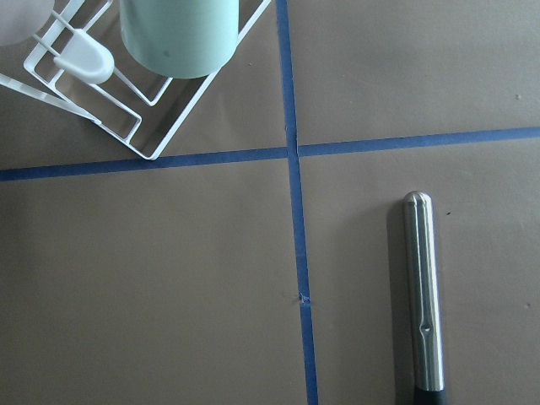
quick q: point (69,153) under 64 centimetres from the cam? Write 1 for yes and 0 for no.
=> 1
Guess how far point (377,241) is from the lens. [centimetres]
=> It's roughly 35.6 centimetres from the lens.
What depth would a depth sensor at the camera report for point (156,13), in centimetres?
=> That's 21.3 centimetres.
